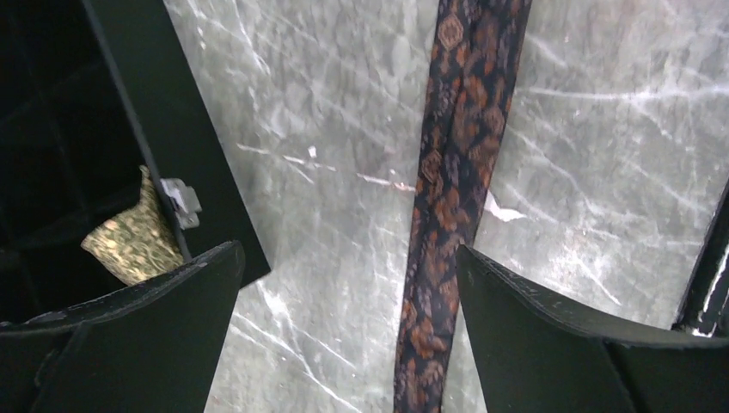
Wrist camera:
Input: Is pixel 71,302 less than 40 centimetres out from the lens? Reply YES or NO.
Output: YES
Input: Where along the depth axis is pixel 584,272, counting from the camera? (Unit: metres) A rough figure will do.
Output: Its depth is about 0.24 metres.
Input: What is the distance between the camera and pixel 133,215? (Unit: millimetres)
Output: Looks like 227 millimetres.
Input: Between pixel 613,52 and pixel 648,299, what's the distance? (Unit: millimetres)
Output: ~155 millimetres
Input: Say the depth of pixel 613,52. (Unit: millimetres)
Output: Maybe 222 millimetres.
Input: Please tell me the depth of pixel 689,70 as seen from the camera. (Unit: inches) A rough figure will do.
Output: It's 8 inches away.
